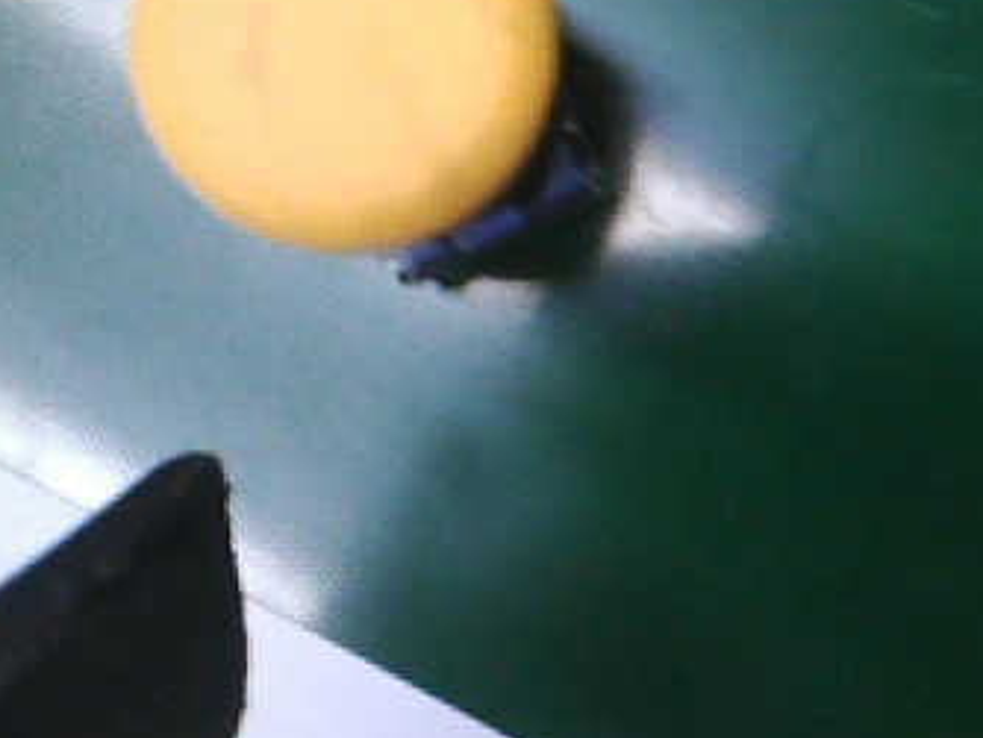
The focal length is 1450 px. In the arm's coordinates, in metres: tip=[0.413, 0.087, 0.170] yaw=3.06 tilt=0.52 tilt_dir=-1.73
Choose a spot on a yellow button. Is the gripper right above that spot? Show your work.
Yellow button: at (342, 16)
Spot straight below the gripper: (716, 486)
Gap right in the picture ≈ -0.032 m
Gap up in the picture ≈ 0.045 m
Picture right, in the arm's axes = (cos(yaw), sin(yaw)) = (cos(3.06), sin(3.06)) = (-0.997, 0.082)
Picture up, in the arm's axes = (-sin(yaw), cos(yaw)) = (-0.082, -0.997)
Move = gap right × picture right + gap up × picture up = -0.032 × (-0.997, 0.082) + 0.045 × (-0.082, -0.997) = (0.028, -0.047) m
Goal = tip + move = (0.413, 0.087) + (0.028, -0.047) = (0.441, 0.040) m
Length of the move = √(0.028² + (-0.047)²) = 0.055 m
Lined up (within 0.02 m)? 0.055 ≥ 0.02, so no
